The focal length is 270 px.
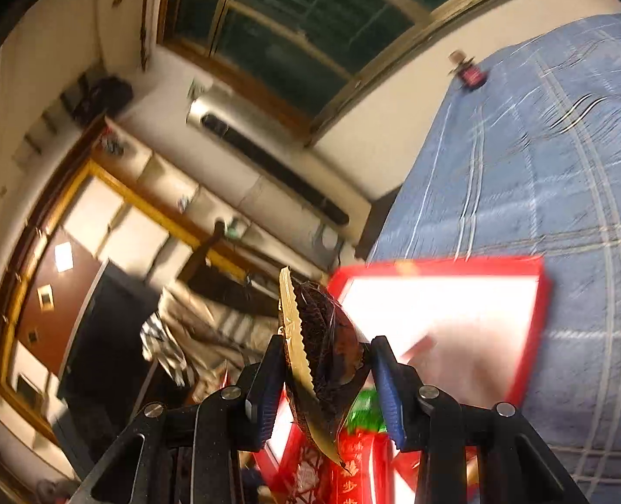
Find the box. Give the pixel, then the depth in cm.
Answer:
(533, 330), 12.3 cm

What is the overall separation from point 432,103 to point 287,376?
1.56 meters

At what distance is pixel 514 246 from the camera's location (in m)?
0.18

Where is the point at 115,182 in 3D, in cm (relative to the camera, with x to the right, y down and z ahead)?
(-150.0, -56.5, 159.9)

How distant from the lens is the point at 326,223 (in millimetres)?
2121

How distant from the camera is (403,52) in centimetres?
104.0

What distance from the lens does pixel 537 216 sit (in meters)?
0.17

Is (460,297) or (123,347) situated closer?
(460,297)

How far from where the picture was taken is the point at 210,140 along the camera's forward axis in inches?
72.44

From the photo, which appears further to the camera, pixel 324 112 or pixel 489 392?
pixel 324 112

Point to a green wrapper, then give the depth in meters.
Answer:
(366, 408), 0.171 meters

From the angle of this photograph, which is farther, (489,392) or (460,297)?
(460,297)

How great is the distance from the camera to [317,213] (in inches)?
80.03

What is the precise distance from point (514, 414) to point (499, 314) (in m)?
0.13

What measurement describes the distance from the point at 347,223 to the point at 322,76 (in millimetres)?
1122

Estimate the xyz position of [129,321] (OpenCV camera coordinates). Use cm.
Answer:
(-124.3, 44.3, 147.2)

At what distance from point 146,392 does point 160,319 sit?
1496mm

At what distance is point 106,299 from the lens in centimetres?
141.4

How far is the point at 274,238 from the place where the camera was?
6.656 feet
